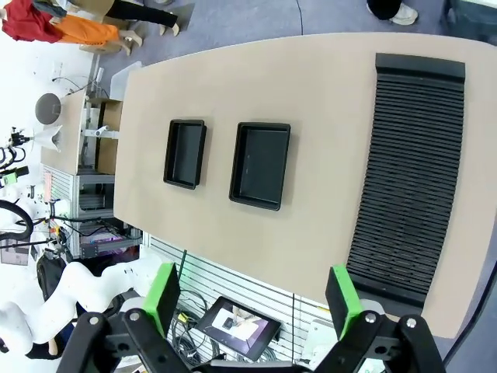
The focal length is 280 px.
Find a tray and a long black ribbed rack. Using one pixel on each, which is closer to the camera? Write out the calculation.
Tray: at (261, 148), depth ≈ 65.0 cm
Long black ribbed rack: at (416, 135), depth ≈ 43.6 cm
Compare the depths: 43.6 < 65.0
Closer to the camera: long black ribbed rack
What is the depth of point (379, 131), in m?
0.475
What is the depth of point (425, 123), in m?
0.421
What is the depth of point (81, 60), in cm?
283.8
